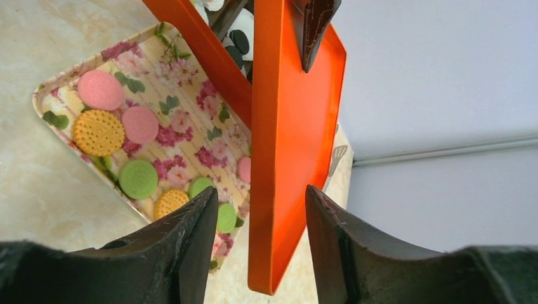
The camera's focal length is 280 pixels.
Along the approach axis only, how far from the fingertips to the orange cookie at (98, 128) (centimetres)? 11.7 cm
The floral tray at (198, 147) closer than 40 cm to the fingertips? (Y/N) Y
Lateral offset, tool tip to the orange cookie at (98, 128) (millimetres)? left: 169 mm
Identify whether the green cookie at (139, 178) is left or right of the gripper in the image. left
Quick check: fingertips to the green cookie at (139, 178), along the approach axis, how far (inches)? 3.7 in
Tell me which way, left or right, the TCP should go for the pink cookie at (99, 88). left
